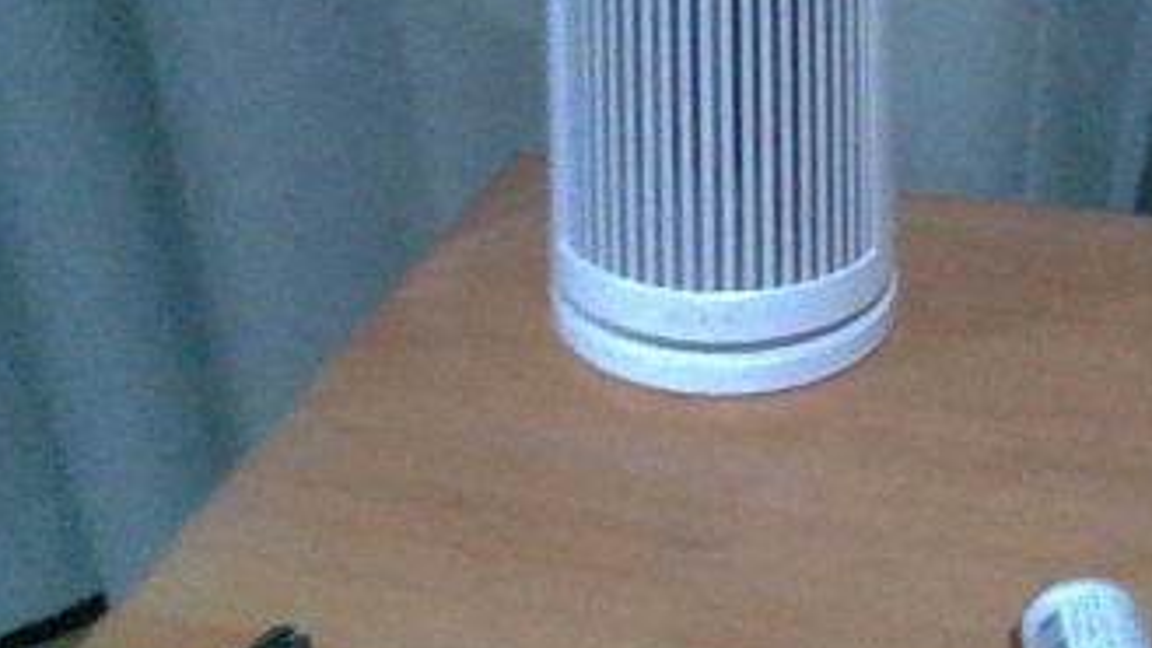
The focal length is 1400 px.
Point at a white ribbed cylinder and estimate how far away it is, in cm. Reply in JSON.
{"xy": [719, 64], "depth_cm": 41.9}
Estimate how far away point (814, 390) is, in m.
0.475
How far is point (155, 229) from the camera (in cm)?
82.9
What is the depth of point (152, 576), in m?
0.403
